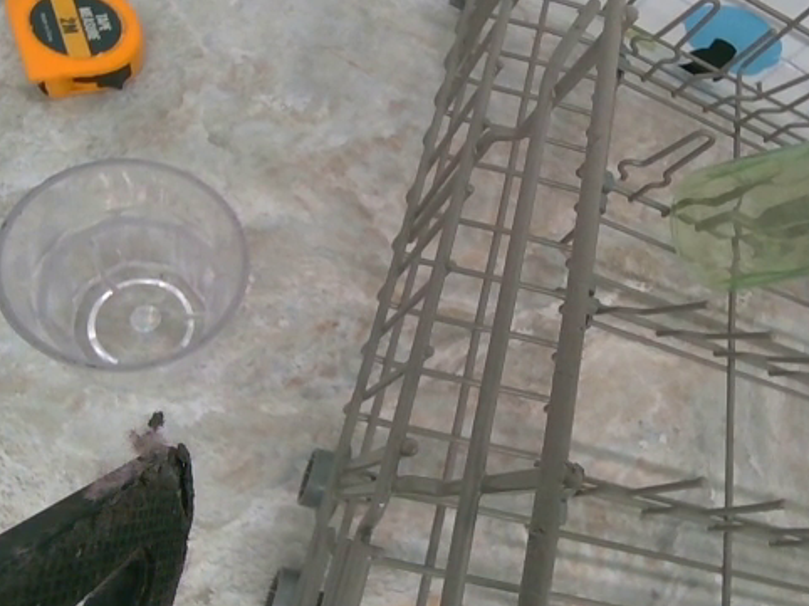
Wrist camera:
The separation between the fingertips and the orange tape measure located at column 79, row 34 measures 35.4 cm.
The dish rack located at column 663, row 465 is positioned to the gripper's right.
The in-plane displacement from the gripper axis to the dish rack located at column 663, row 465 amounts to 10.1 cm right and 22.8 cm down.
